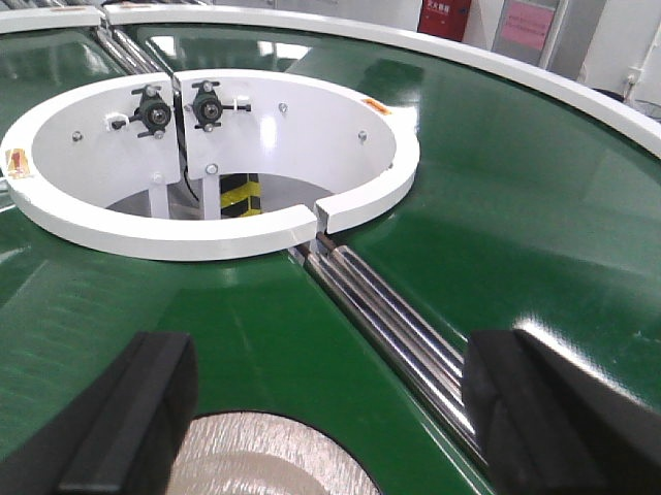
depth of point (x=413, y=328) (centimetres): 56.2
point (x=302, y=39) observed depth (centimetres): 143.0
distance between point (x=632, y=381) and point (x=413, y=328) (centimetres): 22.9
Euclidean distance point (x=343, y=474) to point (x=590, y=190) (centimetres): 71.2
